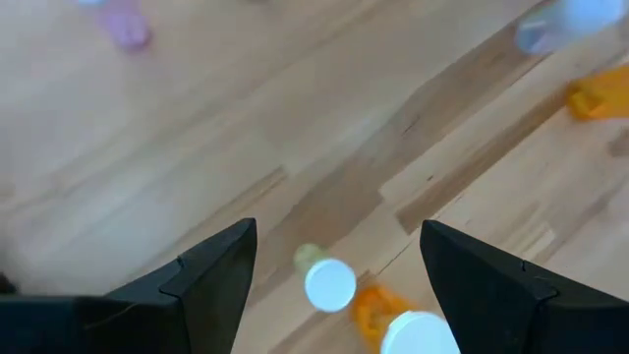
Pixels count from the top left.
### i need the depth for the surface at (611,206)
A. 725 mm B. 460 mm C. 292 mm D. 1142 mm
C.

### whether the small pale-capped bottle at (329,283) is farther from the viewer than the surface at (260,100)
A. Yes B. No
B.

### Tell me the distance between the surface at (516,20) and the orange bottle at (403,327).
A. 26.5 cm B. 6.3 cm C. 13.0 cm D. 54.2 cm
A.

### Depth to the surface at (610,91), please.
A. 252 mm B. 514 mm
A.

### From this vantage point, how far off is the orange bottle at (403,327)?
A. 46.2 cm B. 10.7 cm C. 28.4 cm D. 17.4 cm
D.

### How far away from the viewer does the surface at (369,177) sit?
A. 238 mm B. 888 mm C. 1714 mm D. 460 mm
A.

